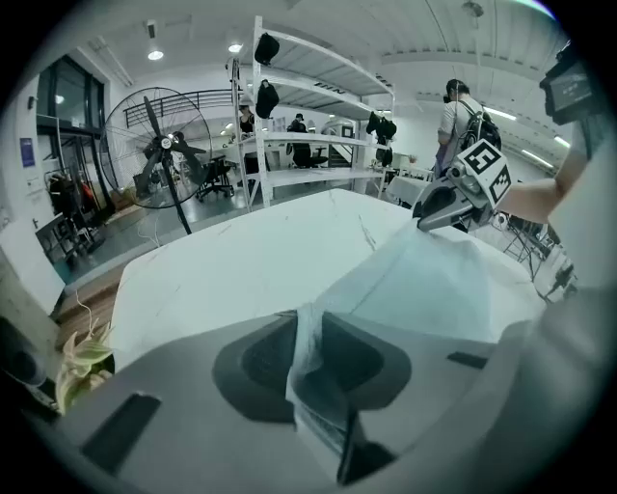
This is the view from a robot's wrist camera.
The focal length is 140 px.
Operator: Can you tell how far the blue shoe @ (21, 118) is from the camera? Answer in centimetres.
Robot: Not in this picture
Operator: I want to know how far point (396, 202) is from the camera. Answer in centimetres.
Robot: 177.6cm
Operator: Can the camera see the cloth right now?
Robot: Yes
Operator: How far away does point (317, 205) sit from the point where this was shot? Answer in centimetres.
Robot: 41.0cm
